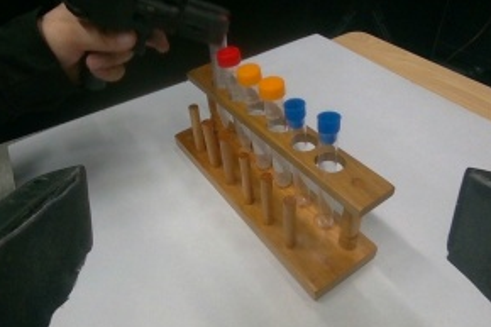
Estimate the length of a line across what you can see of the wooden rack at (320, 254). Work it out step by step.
Actual size ~ 24.9 cm
Edges: (198, 69), (368, 260)
Size in the image = sqrt((368 - 198)**2 + (260 - 69)**2) = 256 px
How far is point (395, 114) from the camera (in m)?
0.45
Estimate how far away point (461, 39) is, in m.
1.36
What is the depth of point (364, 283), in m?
0.29
